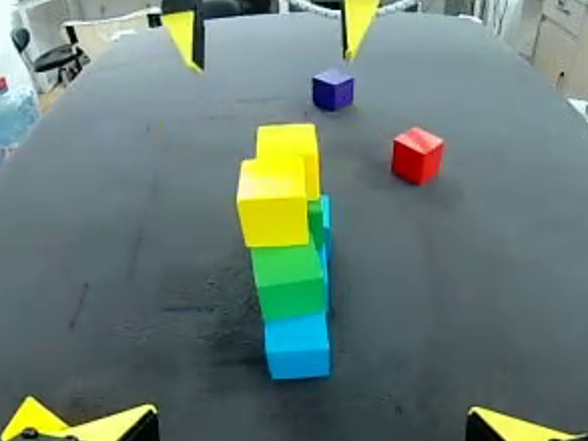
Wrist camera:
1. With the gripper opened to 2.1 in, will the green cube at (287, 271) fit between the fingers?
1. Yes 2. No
1
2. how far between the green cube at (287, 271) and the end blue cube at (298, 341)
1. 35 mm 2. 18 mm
1
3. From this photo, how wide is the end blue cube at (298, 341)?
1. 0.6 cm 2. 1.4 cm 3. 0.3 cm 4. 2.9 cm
4
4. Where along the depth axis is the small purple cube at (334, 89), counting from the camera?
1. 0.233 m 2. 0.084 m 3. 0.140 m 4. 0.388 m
4
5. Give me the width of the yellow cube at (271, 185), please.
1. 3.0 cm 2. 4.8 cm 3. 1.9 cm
1
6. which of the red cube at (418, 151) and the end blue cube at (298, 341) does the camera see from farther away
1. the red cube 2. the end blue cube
1
